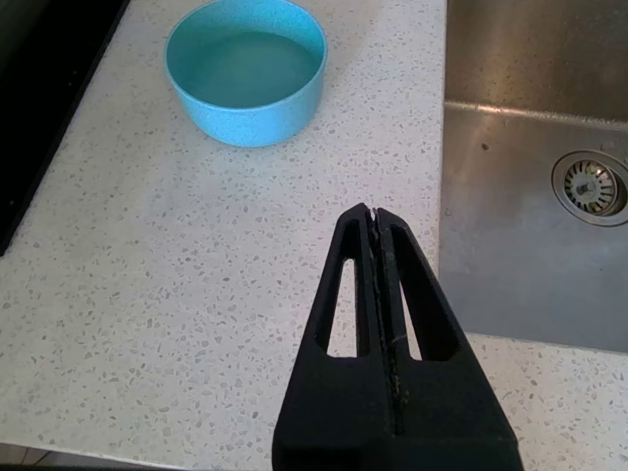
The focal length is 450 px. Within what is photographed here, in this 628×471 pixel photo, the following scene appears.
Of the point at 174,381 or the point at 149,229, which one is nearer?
the point at 174,381

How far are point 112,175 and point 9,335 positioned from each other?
126mm

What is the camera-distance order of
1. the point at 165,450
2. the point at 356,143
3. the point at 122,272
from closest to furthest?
the point at 165,450
the point at 122,272
the point at 356,143

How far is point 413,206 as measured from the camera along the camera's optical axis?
1.079 ft

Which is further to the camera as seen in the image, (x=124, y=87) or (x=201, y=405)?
(x=124, y=87)

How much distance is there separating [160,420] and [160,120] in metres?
0.225

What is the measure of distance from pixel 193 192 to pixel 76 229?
0.272 ft

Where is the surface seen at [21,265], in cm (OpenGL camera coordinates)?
(-19.5, -2.0, -30.6)

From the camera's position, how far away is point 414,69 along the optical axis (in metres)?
0.389

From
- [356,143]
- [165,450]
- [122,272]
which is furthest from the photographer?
[356,143]

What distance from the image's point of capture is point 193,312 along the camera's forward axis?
0.955 feet

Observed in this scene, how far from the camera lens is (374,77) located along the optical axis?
0.386m

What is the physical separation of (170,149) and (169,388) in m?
0.177

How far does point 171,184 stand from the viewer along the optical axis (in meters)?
0.336

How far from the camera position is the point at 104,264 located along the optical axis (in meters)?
0.306

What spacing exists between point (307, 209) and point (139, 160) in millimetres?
134

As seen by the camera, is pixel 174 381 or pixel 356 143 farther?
pixel 356 143

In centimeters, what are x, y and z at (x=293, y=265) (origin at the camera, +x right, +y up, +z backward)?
(-1.4, -2.1, -30.7)

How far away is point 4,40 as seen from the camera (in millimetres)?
316

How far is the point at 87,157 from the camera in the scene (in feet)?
1.135

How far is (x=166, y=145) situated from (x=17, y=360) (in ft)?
0.579

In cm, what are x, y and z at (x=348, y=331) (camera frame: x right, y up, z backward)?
(2.1, -6.1, -28.4)

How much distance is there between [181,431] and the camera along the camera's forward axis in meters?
0.259
